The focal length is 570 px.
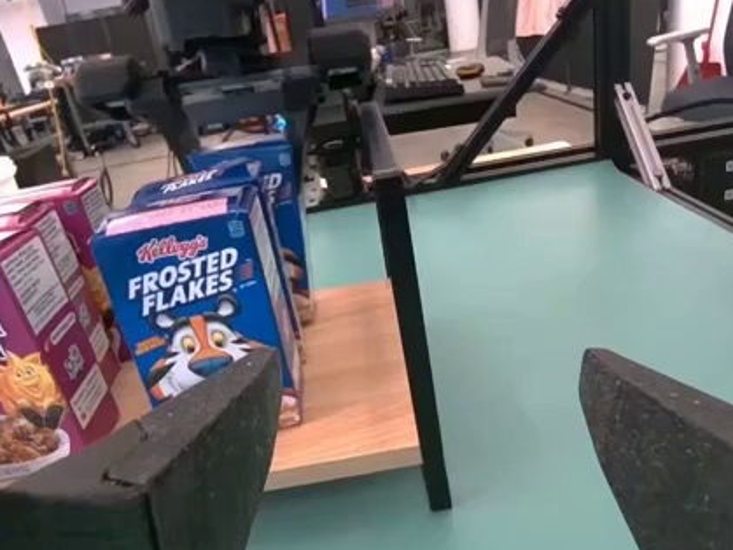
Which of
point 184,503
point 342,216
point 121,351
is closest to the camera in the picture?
point 184,503

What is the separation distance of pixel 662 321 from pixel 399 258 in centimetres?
28.1

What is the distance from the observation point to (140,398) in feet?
1.157

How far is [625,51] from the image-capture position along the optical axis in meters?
0.692

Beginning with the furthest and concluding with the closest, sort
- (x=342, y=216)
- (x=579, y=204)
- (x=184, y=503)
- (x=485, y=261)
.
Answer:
1. (x=342, y=216)
2. (x=579, y=204)
3. (x=485, y=261)
4. (x=184, y=503)

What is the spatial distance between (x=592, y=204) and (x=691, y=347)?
28.5 cm

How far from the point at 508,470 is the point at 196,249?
0.206 metres

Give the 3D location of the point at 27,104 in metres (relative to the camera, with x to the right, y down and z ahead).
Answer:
(-2.294, -1.153, 3.852)

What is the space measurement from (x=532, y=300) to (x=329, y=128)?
37.1 centimetres

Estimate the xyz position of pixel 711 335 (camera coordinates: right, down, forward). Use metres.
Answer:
(0.244, 0.043, 0.393)

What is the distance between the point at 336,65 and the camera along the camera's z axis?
352mm

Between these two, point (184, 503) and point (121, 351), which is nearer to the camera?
point (184, 503)

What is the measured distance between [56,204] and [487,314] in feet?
1.049

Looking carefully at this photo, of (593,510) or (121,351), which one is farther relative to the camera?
(121,351)

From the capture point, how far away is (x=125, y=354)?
39.0cm

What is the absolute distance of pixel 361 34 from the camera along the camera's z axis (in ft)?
1.145

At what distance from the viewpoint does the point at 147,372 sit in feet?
0.934

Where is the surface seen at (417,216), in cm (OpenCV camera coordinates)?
(6.2, -7.2, 69.3)

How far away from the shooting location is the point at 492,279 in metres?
0.517

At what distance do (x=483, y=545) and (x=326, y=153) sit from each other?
55.8 centimetres

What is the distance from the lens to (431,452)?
0.285 meters

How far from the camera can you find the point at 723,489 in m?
0.066

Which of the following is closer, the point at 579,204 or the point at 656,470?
the point at 656,470
